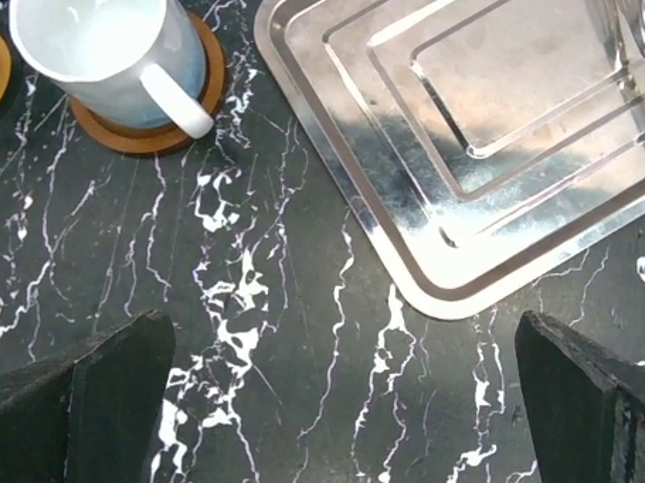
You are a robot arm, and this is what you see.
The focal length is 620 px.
From the viewpoint of this photo, the spot at x=282, y=128 is 0.423 m away.
The actual distance between the spot at x=99, y=320 and the spot at x=322, y=238 is close to 0.158 m.
The distance separating the spot at x=546, y=238 and the spot at x=94, y=179 is roughly 0.307 m.
The depth of the spot at x=99, y=320 is 0.419 m.
The estimated depth of the spot at x=546, y=238 from the camera is 0.383 m.
